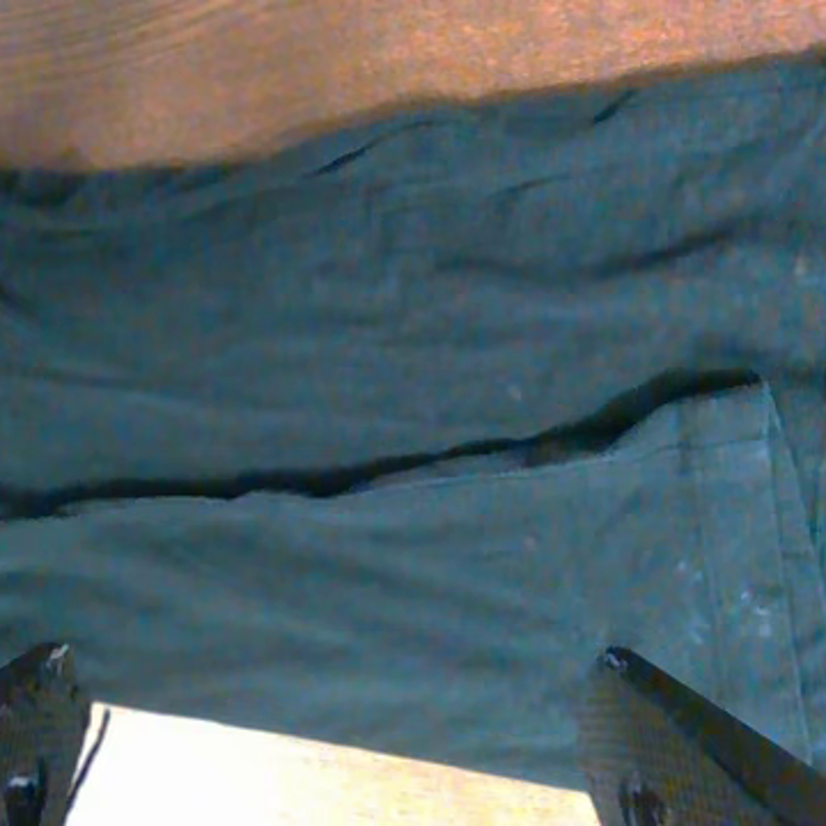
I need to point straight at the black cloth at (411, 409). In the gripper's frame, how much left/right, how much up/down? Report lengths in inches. 1.2 right, 1.9 down
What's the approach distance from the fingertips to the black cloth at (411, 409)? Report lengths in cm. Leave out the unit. 19.0
